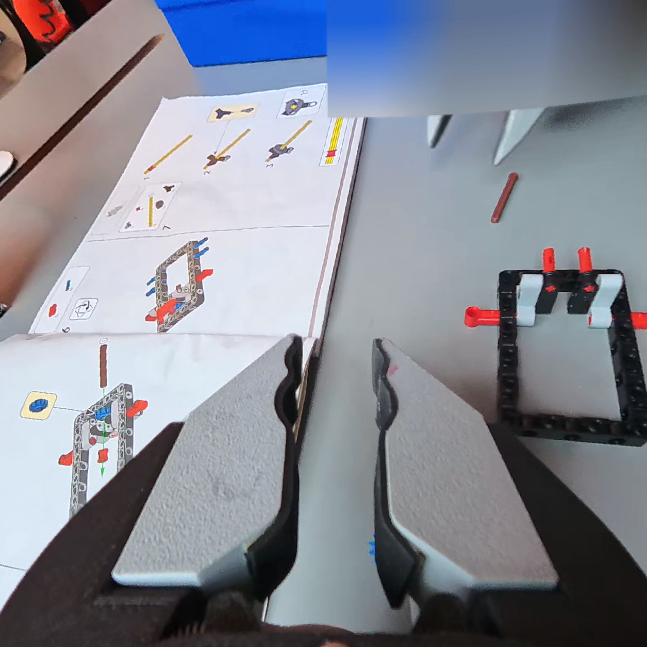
- estimated 3D distance, the spot at pixel (579, 399) to the spot at pixel (315, 122): 11.0 inches
- estimated 3D distance, the spot at pixel (97, 6) to the spot at pixel (581, 592): 116.9 inches
- estimated 3D distance, the spot at pixel (509, 198) to the spot at pixel (486, 452): 8.4 inches
